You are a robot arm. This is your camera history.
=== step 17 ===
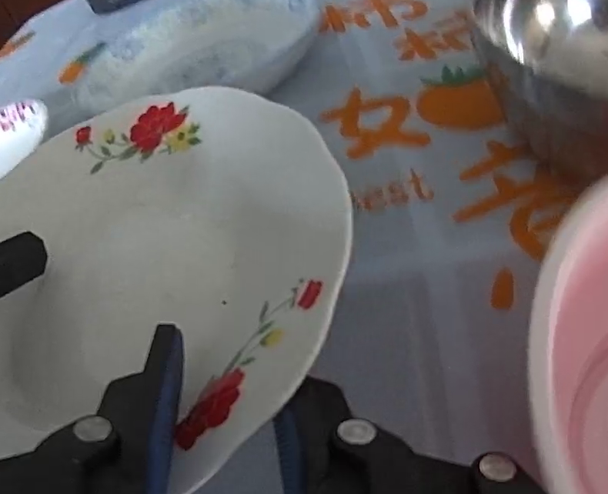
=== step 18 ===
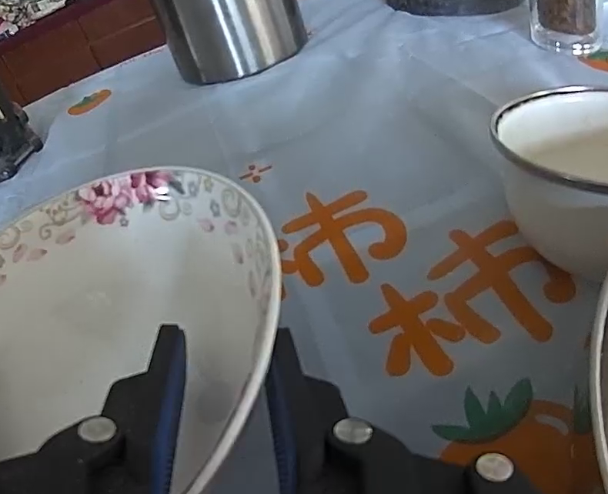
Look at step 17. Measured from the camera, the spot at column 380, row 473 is 0.07 m away.
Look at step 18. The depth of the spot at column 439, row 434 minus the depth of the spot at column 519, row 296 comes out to -0.03 m.
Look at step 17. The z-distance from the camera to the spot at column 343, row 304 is 0.16 m.
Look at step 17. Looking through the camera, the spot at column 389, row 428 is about 0.13 m away.
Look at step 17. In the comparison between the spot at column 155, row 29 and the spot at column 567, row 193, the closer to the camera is the spot at column 567, row 193.
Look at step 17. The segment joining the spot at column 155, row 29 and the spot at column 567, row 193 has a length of 0.31 m.
